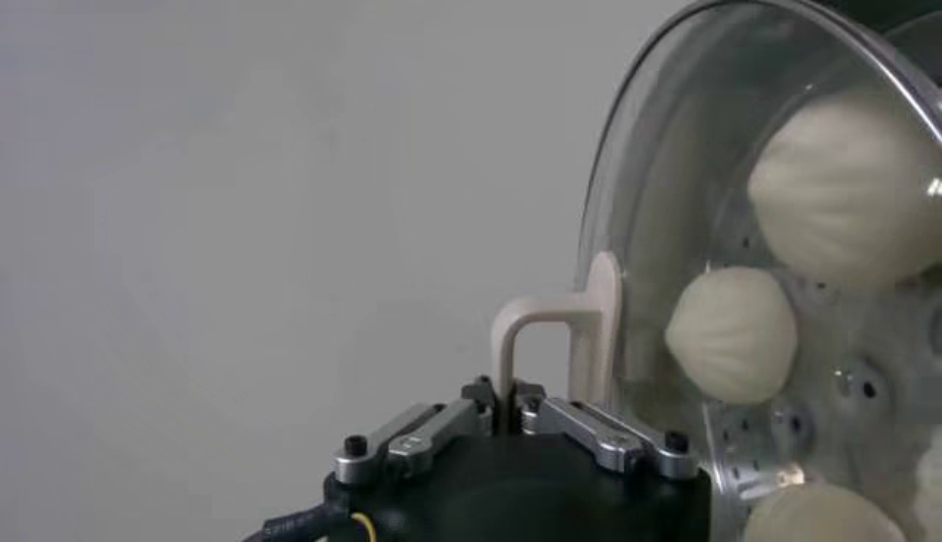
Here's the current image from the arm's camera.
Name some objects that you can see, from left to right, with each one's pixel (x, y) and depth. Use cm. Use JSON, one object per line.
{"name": "white steamed bun", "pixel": [732, 332], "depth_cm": 24.4}
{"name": "white steamed bun", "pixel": [848, 192], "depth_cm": 16.5}

